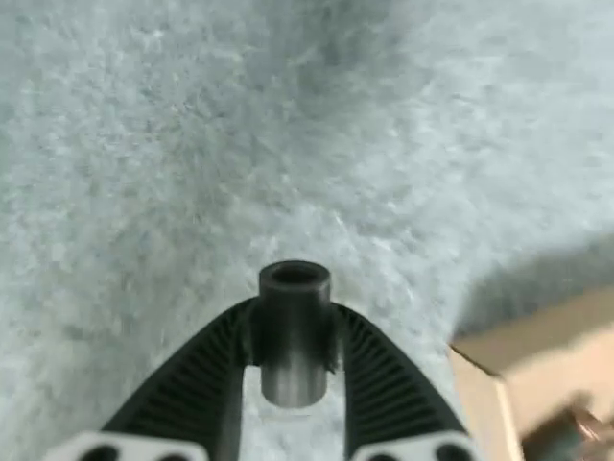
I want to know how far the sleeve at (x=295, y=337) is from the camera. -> 0.113 metres.
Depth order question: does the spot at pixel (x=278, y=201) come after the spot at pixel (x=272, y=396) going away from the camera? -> Yes.
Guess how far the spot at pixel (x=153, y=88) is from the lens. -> 0.209 metres.
